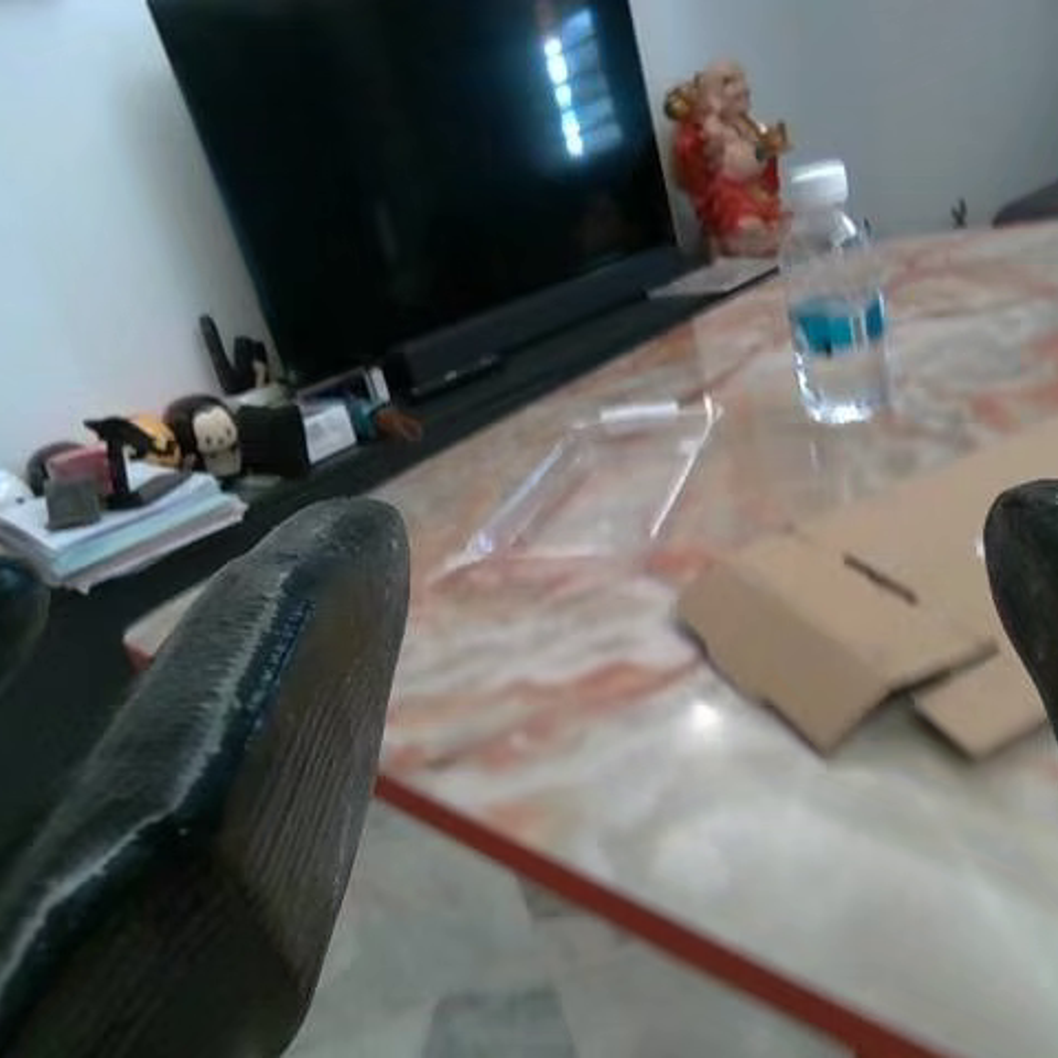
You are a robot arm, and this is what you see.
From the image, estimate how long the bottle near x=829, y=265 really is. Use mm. 136 millimetres
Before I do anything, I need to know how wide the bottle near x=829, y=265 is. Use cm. 4.9 centimetres
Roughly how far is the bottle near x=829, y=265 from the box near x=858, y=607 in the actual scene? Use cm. 22.9 centimetres
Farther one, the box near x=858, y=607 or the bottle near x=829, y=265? The bottle
